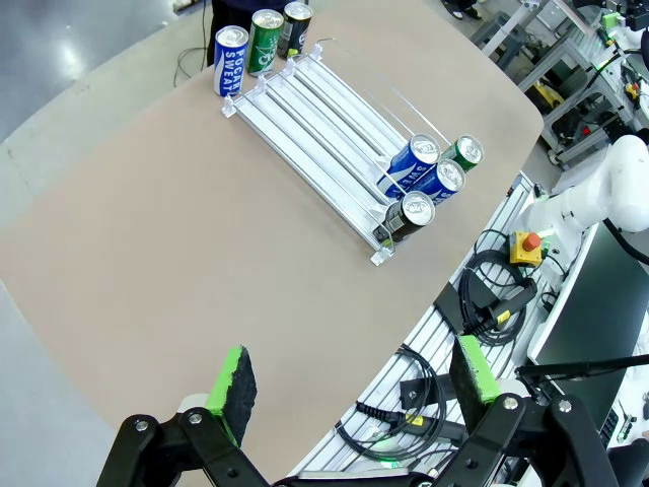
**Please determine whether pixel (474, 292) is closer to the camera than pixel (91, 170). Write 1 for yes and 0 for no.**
0

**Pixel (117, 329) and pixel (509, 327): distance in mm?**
813

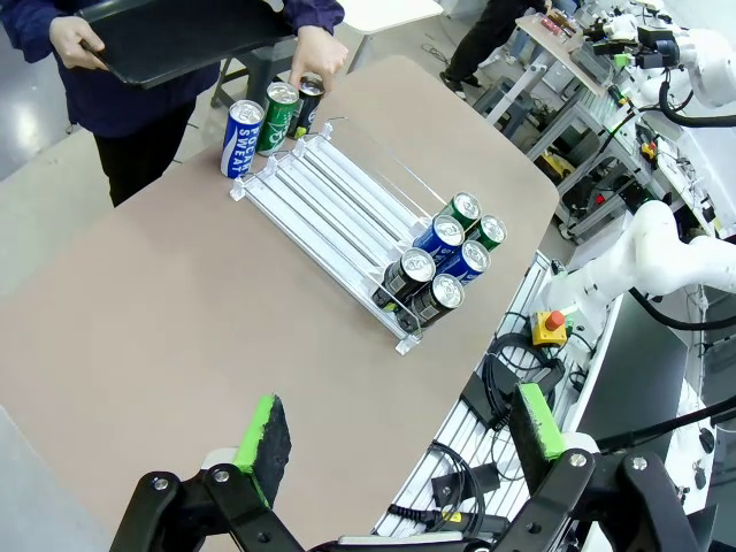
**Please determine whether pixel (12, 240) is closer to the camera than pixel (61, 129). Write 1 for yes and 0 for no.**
1

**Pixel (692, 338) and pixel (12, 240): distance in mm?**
4282

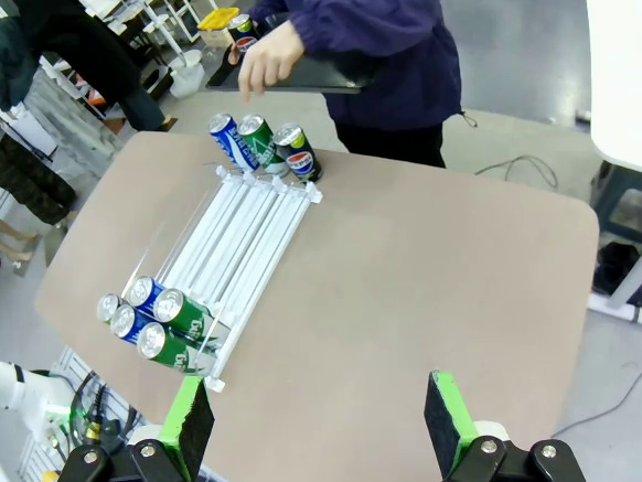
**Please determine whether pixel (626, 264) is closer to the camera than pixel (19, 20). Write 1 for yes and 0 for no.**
1

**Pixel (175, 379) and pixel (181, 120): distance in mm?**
2376

